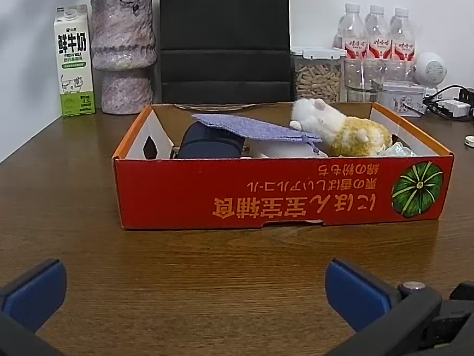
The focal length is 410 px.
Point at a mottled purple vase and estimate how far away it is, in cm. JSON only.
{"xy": [124, 52], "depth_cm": 77.2}
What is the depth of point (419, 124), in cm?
71.0
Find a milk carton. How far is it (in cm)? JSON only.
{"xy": [76, 63], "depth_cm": 80.7}
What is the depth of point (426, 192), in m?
0.356
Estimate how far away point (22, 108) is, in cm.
94.5
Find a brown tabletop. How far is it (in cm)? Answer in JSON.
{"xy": [200, 276], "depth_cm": 31.3}
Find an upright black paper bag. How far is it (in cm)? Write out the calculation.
Location: (225, 25)
Edges: (155, 29), (289, 25)
Size in pixels = √((289 - 155)² + (29 - 25)²) = 134 px
Physical size ≈ 26.0 cm
Distance from the camera = focal length × physical size / size in pixels = 410 × 26.0 / 134 = 79.6 cm
